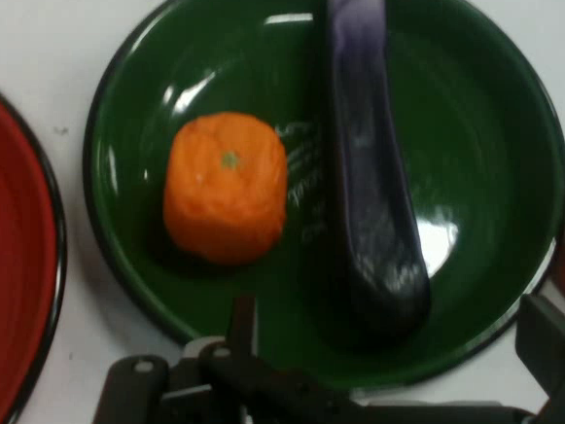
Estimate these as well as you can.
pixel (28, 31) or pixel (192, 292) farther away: Pixel (28, 31)
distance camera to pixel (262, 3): 31 centimetres
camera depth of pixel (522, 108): 30 centimetres
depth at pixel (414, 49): 32 centimetres
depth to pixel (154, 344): 26 centimetres
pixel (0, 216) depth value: 28 centimetres
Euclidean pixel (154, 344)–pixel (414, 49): 21 centimetres
